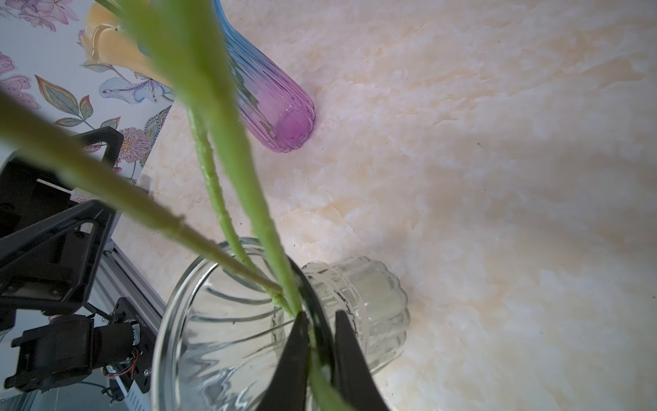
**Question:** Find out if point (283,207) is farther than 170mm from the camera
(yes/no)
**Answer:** yes

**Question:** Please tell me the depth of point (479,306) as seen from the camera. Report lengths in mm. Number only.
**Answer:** 231

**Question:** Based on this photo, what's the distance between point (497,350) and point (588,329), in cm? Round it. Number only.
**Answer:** 7

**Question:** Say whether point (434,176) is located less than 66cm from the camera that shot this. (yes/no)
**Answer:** yes

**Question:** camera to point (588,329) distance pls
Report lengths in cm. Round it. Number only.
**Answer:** 19

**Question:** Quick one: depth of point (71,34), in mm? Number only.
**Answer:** 511

